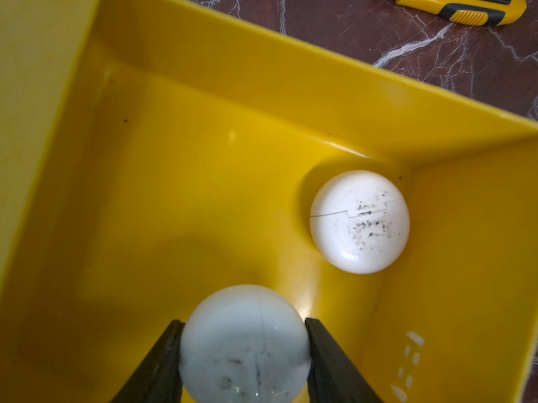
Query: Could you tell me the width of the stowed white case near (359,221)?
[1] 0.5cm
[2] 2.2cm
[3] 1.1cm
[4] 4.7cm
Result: [4] 4.7cm
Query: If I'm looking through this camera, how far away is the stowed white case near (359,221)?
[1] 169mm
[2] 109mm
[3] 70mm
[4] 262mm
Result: [2] 109mm
